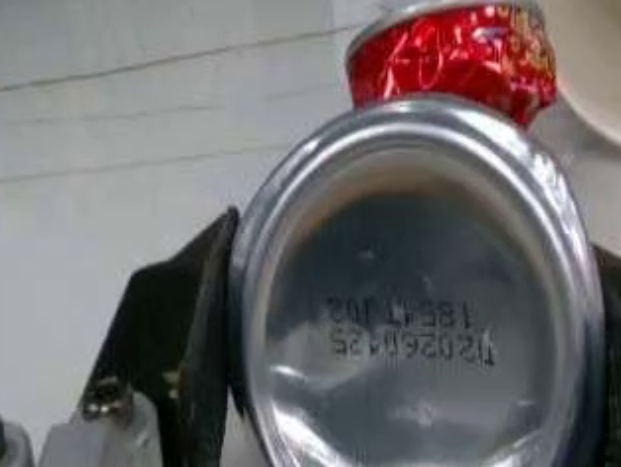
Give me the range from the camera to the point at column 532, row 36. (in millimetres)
152 millimetres from the camera.
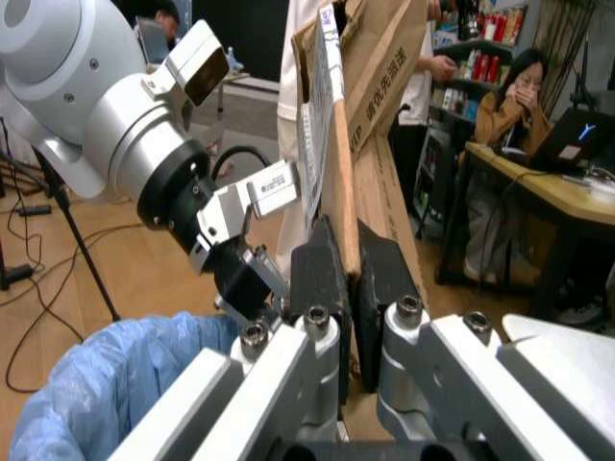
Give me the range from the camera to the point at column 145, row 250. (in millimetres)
1902 millimetres from the camera.
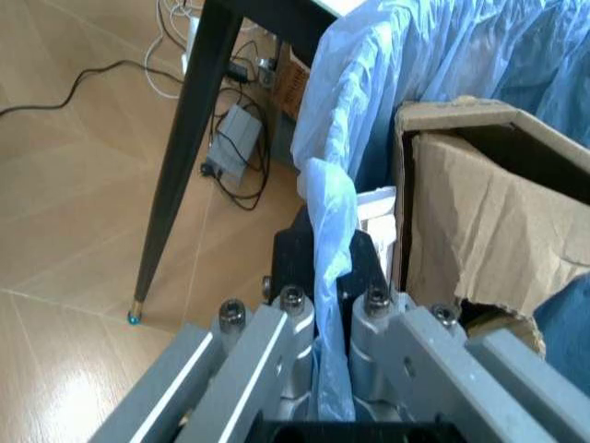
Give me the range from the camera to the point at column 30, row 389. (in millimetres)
657 millimetres from the camera.
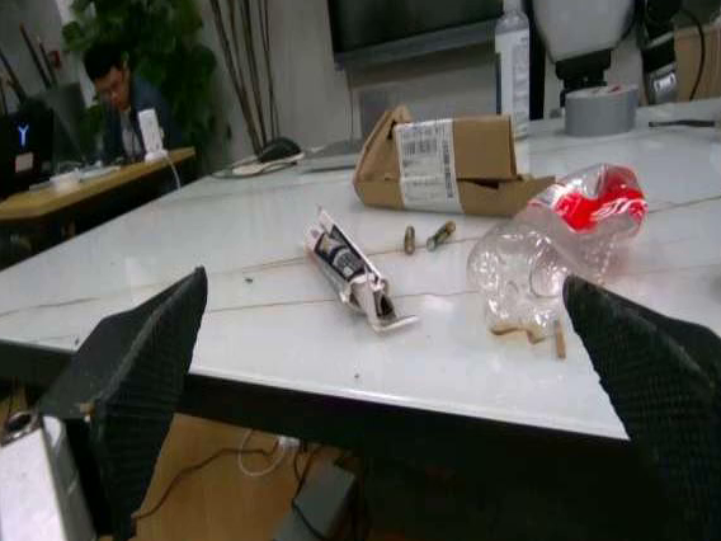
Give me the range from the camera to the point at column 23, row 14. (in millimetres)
3115 millimetres from the camera.
